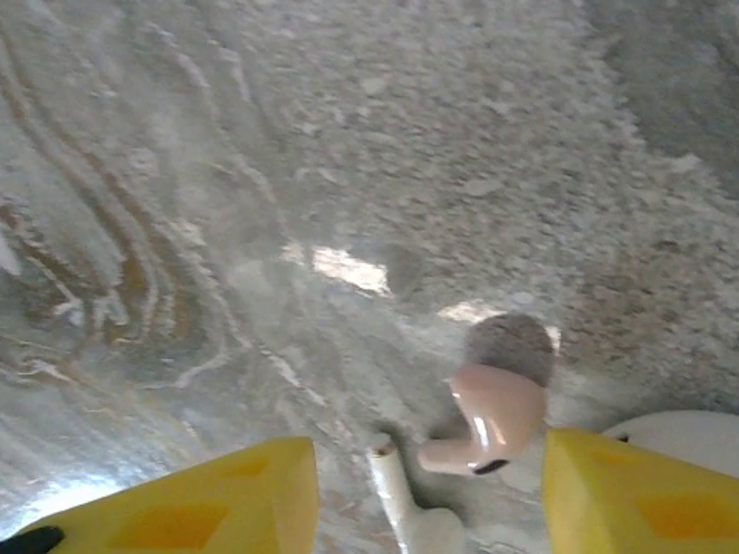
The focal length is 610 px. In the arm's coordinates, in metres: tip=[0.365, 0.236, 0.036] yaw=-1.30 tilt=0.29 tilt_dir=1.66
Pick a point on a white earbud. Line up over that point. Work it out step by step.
White earbud: at (429, 534)
Going straight down, the gripper lands at: (453, 402)
Offset right in the picture ≈ -0.005 m
Offset up in the picture ≈ -0.033 m
Picture right, in the arm's axes = (cos(yaw), sin(yaw)) = (cos(-1.30), sin(-1.30)) = (0.267, -0.964)
Picture up, in the arm's axes = (-sin(yaw), cos(yaw)) = (0.964, 0.267)
Move = offset right × picture right + offset up × picture up = -0.005 × (0.267, -0.964) + (-0.033) × (0.964, 0.267) = (-0.033, -0.004) m
Goal = tip + move = (0.365, 0.236) + (-0.033, -0.004) = (0.332, 0.232) m
Length of the move = √((-0.033)² + (-0.004)²) = 0.033 m
Lined up before the move (within 0.02 m)? 0.033 ≥ 0.02, so no
